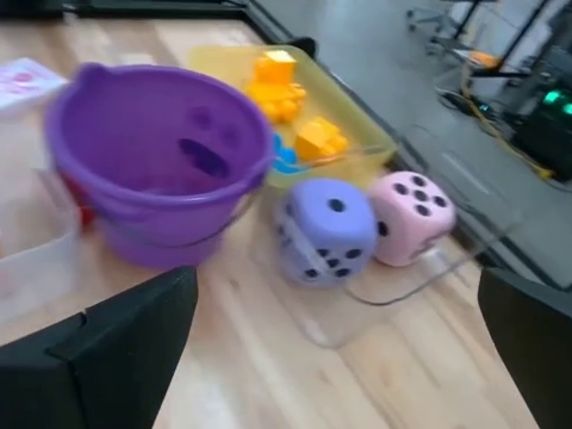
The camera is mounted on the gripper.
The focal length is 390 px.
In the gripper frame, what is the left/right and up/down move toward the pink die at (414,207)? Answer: Aligning the claw with the pink die at (414,207) in gripper coordinates takes 103 millimeters right and 77 millimeters down.
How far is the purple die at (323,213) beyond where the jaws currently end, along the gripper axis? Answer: The remaining forward travel before the fingers are even with the purple die at (323,213) is 237 millimeters.
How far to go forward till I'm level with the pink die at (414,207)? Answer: The forward offset of the pink die at (414,207) from the gripper's fingertips along the gripper's pointing direction is 283 millimeters.
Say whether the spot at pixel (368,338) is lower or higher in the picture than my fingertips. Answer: In the picture, the spot at pixel (368,338) appears lower than the fingertips.
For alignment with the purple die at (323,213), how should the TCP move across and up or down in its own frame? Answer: Aligning the claw with the purple die at (323,213) in the end effector's frame takes 7 millimeters right and 67 millimeters down.
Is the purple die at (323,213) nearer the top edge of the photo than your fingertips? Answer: Yes.
